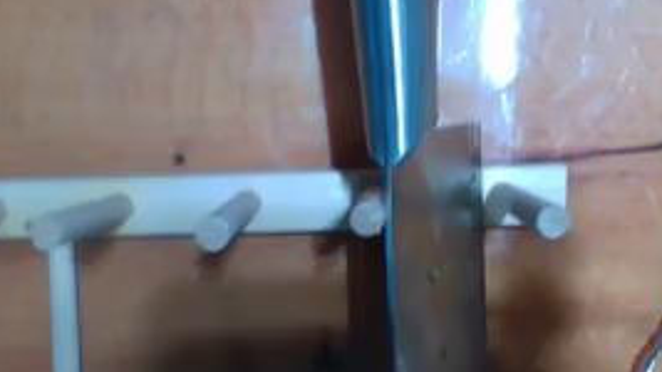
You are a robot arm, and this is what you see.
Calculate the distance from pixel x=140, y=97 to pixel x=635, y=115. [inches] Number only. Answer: 6.7
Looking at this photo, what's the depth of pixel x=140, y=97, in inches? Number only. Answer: 15.4
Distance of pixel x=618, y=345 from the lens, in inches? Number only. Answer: 15.2
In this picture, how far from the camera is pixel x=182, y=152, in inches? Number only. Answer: 15.4
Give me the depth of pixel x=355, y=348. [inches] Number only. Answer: 15.4
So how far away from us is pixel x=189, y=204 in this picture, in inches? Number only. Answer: 15.0
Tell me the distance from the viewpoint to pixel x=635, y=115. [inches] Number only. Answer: 15.1
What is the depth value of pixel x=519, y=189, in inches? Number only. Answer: 14.1
